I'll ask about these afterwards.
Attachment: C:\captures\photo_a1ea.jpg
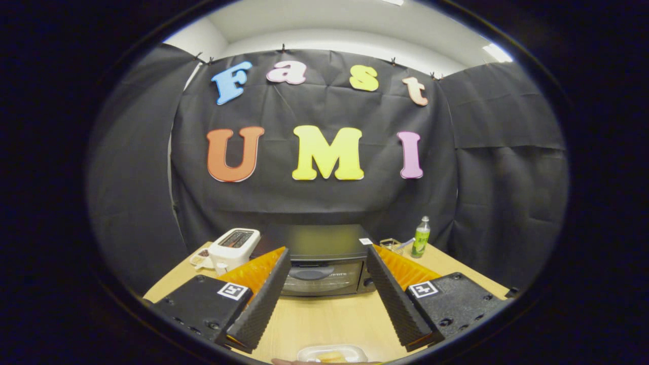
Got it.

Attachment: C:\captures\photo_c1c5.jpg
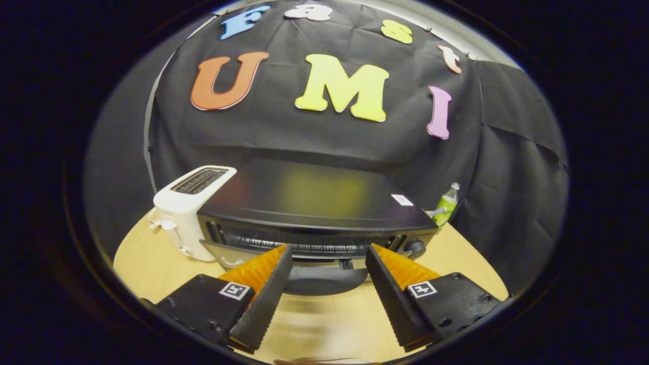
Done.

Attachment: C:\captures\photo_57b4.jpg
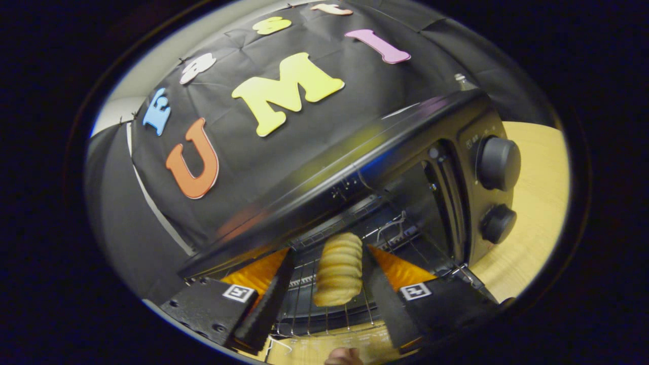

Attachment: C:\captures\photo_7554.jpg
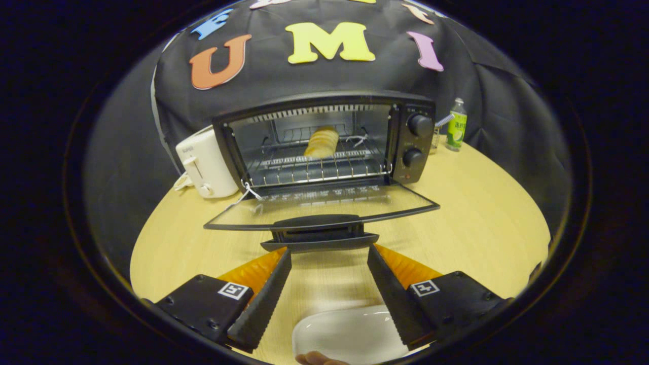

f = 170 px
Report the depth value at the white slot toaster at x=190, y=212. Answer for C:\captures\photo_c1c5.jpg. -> 0.174 m.
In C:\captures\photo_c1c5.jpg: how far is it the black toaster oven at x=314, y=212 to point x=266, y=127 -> 0.438 m.
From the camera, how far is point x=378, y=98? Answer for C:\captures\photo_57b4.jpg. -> 0.424 m.
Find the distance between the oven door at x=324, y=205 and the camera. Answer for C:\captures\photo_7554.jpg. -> 0.286 m.
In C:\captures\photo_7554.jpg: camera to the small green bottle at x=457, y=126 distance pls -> 0.362 m.
